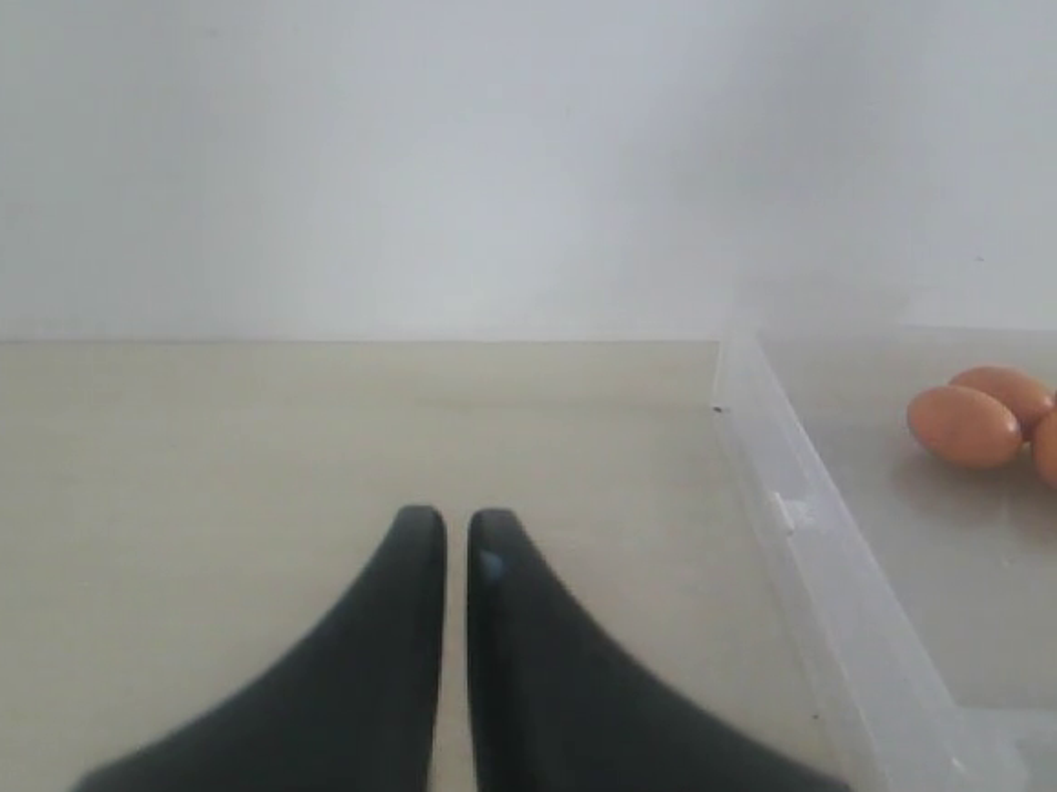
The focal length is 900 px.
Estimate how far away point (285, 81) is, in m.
0.44
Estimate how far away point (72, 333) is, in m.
0.51
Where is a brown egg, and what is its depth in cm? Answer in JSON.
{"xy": [961, 424], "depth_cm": 36.6}
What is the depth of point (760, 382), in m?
0.36
